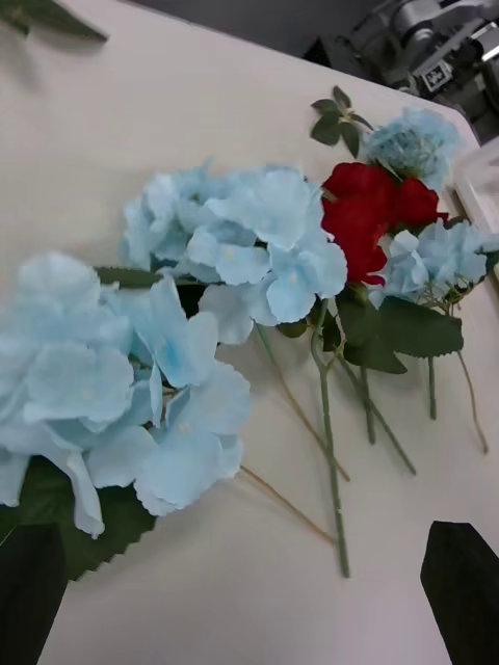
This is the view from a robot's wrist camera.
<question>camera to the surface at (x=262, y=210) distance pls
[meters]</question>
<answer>About 0.243 m.</answer>
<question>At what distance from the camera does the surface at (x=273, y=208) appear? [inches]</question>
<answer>About 9.7 in.</answer>
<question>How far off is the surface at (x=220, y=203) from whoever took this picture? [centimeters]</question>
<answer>About 24.1 cm.</answer>
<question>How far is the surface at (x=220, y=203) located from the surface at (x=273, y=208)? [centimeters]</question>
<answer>About 3.2 cm.</answer>
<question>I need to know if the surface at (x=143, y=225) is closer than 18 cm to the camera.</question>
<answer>No.</answer>
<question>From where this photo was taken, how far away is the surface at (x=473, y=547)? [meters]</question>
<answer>About 0.089 m.</answer>
